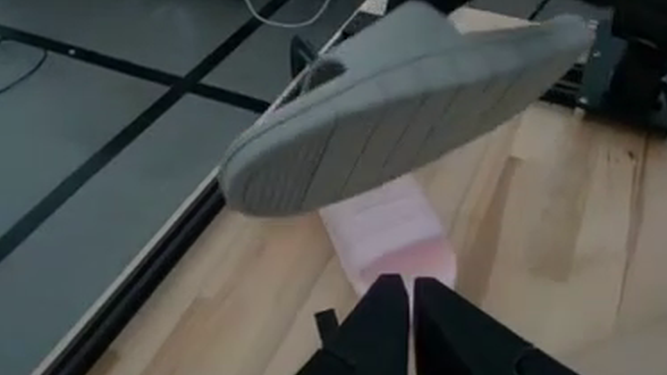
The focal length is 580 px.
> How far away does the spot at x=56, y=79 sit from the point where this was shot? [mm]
Approximately 2308 millimeters.
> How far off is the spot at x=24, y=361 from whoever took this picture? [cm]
Roughly 143.4 centimeters from the viewpoint.
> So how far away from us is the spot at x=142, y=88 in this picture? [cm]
Depth: 225.8 centimeters.
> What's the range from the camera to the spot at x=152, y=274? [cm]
I'd say 53.4 centimeters.
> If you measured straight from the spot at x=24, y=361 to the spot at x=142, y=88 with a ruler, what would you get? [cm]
Best guess: 115.4 centimeters.
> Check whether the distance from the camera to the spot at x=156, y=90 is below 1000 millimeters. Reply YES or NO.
NO
